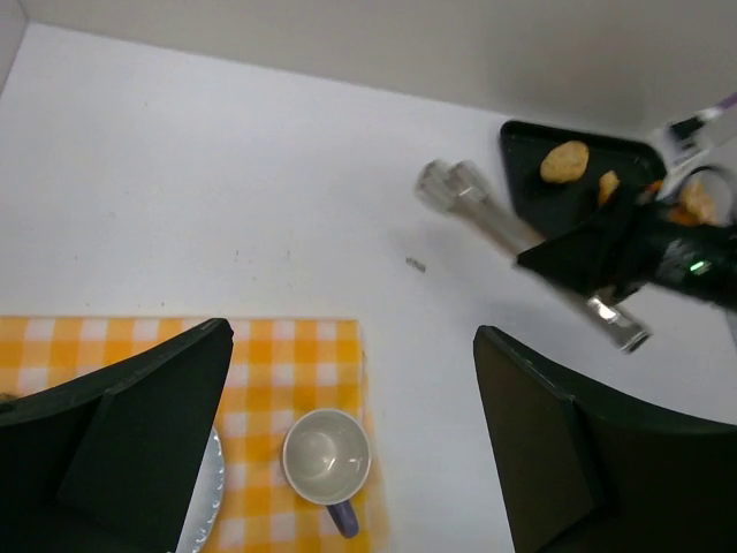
In this image, the depth of the spot at (419, 427) is roughly 54.1 cm.
From the viewpoint of this photo, the spot at (344, 88) is 71.0 cm away.
Relative to the camera, the spot at (456, 279) sits at a depth of 63.4 cm.
Of the spot at (354, 479) and the spot at (635, 388), the camera is closer to the spot at (354, 479).
Straight-line distance, the spot at (344, 88) to the spot at (456, 279): 35.0 cm.
The spot at (342, 113) and the spot at (728, 131) are 73.5 cm apart.
